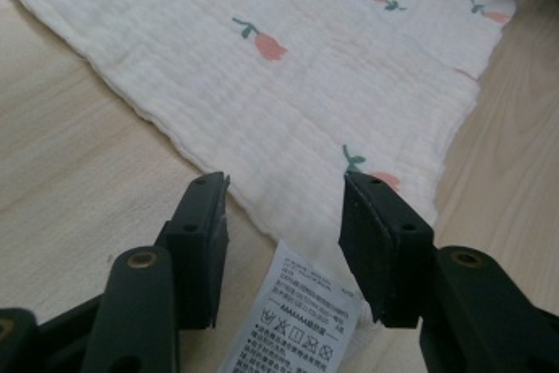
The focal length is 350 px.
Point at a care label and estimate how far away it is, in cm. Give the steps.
Pixel: (295, 334)
Edge pixels: (253, 308), (342, 351)
Size in pixels = sqrt((342 - 253)^2 + (351 - 308)^2) = 99 px
Physical size: about 3.2 cm
Depth = focal length * physical size / size in pixels = 350 * 3.2 / 99 = 11.3 cm
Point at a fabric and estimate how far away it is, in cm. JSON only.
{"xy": [300, 83], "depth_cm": 16.2}
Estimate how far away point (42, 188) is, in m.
0.109
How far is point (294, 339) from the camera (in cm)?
10.9
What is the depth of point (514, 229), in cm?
15.6
